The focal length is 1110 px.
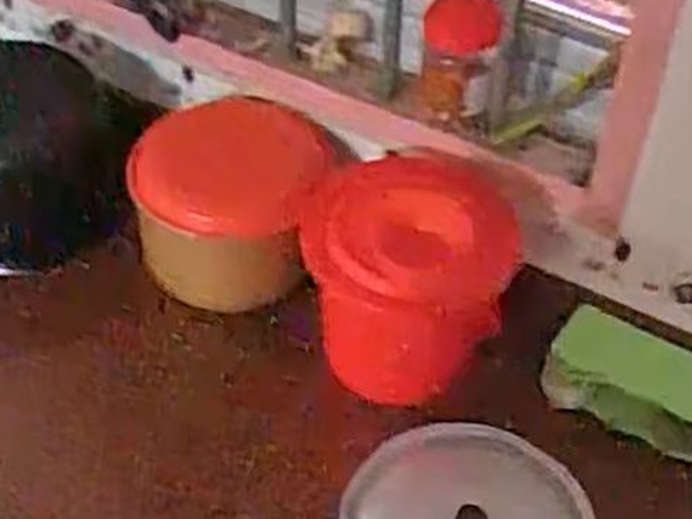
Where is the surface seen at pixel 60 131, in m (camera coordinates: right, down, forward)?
(-0.363, -0.162, 1.445)

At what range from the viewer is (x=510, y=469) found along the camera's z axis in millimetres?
1176

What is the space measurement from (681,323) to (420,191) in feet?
1.10

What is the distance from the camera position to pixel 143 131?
4.474ft

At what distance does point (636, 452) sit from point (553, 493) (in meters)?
0.13

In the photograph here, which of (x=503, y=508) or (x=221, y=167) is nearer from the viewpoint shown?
(x=503, y=508)

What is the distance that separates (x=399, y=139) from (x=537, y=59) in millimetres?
182

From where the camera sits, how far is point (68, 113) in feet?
4.69

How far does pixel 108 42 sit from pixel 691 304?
2.447ft

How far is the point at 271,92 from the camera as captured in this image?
4.218 ft

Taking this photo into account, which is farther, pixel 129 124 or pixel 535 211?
pixel 129 124

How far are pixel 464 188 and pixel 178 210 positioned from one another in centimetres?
33.1

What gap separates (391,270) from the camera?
1.21 metres

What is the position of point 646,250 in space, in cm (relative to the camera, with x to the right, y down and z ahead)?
(33.5, -1.0, 123.2)

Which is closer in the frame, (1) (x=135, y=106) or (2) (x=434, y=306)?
(2) (x=434, y=306)

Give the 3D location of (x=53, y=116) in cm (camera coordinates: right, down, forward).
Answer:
(-37.0, -17.9, 143.7)

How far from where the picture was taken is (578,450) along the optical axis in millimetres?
1245

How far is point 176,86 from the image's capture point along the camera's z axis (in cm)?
133.1

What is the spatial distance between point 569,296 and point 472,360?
0.14 m

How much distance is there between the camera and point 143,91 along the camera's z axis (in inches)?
53.43

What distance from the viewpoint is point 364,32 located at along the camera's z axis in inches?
50.58
